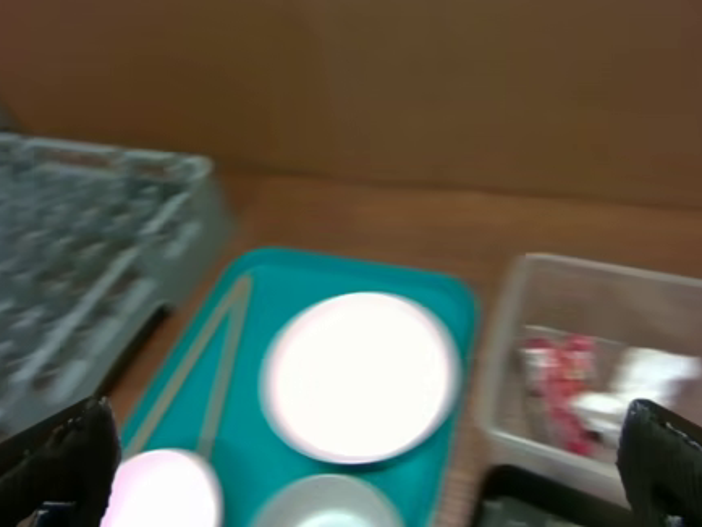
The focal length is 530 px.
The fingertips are 379mm off the tabletop.
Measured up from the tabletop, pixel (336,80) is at 162mm.
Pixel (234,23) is 234mm above the tabletop.
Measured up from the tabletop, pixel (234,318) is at 0mm.
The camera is 469mm above the tabletop.
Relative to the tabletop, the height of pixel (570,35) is 218mm.
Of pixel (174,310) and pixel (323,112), pixel (174,310) is lower.
